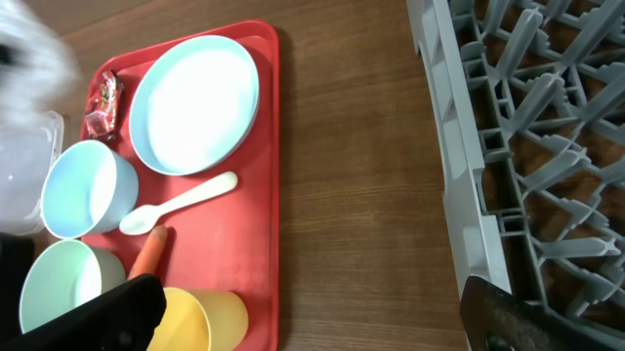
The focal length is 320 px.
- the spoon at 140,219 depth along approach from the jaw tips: 24.4 centimeters
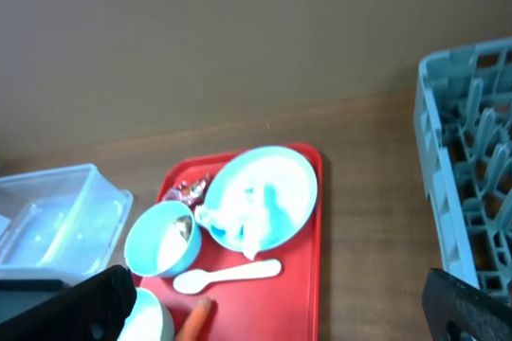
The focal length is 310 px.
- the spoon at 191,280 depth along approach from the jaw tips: 25.8 centimeters
